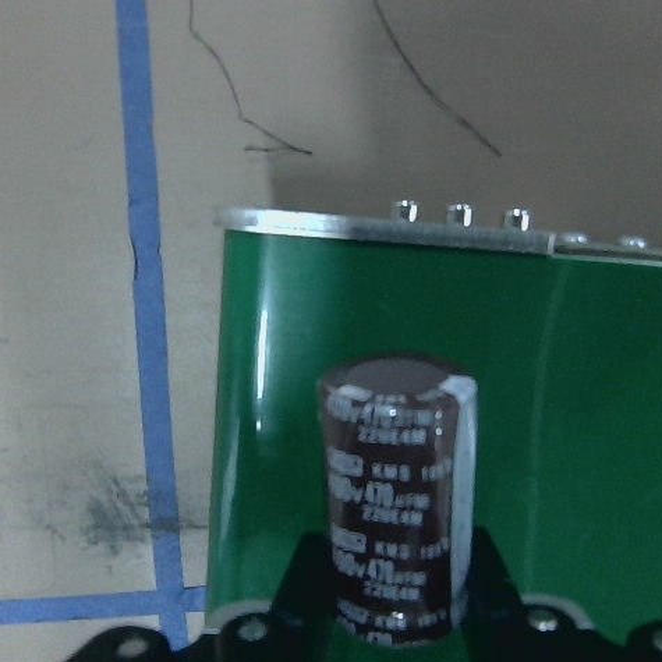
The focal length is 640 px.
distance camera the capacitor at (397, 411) approximately 12.1 cm
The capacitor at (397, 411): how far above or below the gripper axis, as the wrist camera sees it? 4.8 cm up
